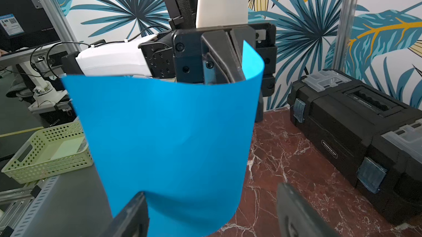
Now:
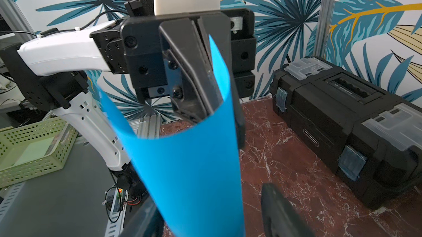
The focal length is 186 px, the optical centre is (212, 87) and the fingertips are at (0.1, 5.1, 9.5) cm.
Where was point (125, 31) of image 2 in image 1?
[176, 39]
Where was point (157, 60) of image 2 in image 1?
[197, 62]
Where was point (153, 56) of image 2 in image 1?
[195, 59]
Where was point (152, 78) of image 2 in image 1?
[192, 76]
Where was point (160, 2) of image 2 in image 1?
[201, 19]
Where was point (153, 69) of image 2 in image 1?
[193, 68]
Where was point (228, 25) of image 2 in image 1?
[254, 36]
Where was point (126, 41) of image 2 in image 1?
[176, 46]
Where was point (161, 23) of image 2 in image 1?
[203, 33]
